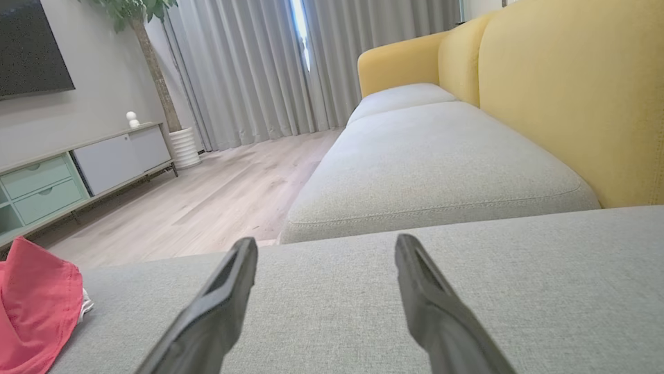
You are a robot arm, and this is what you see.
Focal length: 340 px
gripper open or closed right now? open
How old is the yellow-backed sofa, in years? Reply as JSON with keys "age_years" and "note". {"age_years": null, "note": "can't tell from a photo"}
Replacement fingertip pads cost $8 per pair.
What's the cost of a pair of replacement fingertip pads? $8
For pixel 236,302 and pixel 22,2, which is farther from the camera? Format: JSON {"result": "pixel 22,2"}
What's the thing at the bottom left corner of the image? a red cloth
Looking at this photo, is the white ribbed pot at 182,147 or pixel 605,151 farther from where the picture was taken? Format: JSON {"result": "white ribbed pot at 182,147"}
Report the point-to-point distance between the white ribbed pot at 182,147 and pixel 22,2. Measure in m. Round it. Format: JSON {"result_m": 1.5}
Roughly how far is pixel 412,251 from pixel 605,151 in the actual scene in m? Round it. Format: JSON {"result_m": 0.6}
